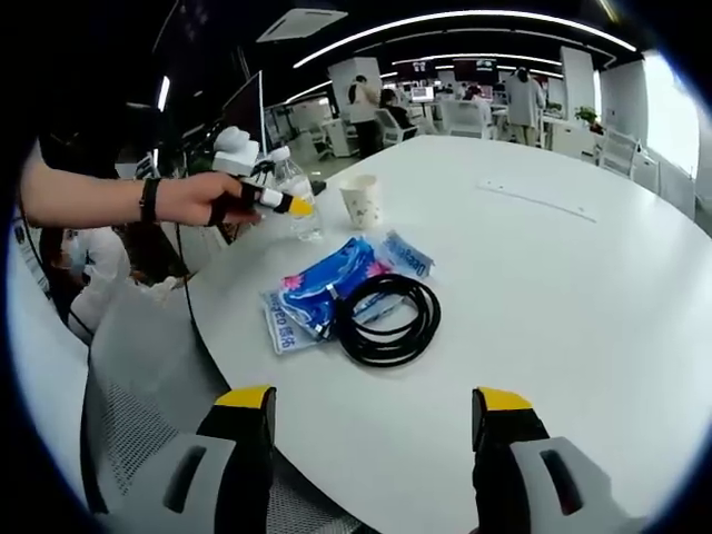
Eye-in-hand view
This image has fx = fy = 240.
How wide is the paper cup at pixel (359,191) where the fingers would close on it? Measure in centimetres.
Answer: Close to 5.7 centimetres.
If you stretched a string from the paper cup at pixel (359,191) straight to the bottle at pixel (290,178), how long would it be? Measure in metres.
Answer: Somewhere around 0.117 metres.
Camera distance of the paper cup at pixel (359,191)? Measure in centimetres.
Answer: I'd say 34.6 centimetres.
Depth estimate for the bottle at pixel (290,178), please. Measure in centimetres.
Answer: I'd say 34.5 centimetres.
